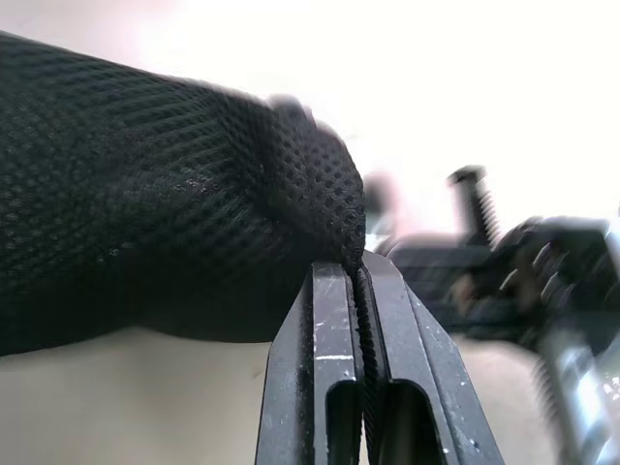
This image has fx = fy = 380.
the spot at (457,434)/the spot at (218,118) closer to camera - the spot at (457,434)
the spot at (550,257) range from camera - 5.5 in
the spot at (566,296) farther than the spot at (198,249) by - 1.7 in
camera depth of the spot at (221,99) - 4.4 in
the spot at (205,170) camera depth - 3.8 in
